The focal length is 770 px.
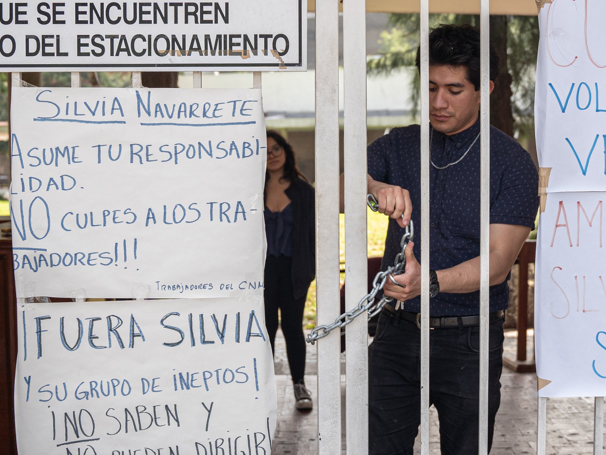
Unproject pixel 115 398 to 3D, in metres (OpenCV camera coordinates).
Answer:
(-0.59, 0.54, 2.47)

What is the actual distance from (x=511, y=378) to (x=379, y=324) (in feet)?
12.5

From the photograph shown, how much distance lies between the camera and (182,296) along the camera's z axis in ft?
7.98

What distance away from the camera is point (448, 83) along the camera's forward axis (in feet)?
8.92

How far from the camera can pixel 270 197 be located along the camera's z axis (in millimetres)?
5536

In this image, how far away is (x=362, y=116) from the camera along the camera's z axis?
7.87ft

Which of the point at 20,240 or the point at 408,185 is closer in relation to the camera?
the point at 20,240

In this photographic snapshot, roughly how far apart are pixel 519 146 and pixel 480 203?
386 millimetres

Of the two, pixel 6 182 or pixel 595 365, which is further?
pixel 6 182

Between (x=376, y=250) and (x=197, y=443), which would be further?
(x=376, y=250)

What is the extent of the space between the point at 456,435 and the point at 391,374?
1.07 feet

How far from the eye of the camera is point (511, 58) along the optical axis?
11.1m

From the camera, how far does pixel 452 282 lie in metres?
2.54

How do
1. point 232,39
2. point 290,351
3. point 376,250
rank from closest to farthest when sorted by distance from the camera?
point 232,39
point 290,351
point 376,250

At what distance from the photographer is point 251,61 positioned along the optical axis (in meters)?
2.40

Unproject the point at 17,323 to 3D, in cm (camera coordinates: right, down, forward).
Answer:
(-98, 33, 270)

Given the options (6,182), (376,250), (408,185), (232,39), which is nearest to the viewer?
(232,39)

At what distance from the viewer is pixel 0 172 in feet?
133

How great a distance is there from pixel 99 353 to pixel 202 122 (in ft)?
2.61

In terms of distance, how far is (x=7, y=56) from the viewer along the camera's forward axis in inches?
94.7

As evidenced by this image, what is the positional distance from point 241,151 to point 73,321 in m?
0.75

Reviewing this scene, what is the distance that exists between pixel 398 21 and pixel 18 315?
1109 centimetres

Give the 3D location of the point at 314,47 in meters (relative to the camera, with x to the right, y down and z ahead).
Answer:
(0.04, -0.61, 2.61)
